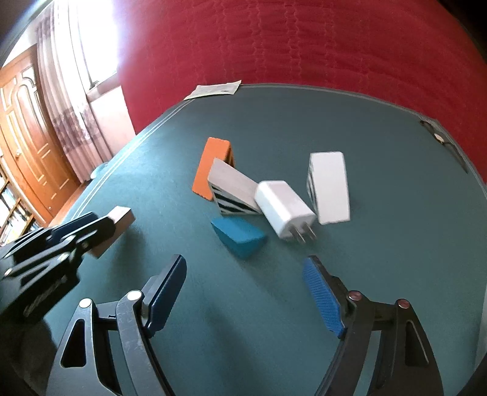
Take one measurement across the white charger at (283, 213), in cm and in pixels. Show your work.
Actual span ≈ 3.1 cm
Endpoints: (271, 225), (301, 198)
Span in the image = √((301 − 271)² + (225 − 198)²) = 40 px
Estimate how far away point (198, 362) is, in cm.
8.9
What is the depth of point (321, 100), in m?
0.33
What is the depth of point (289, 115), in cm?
28.8
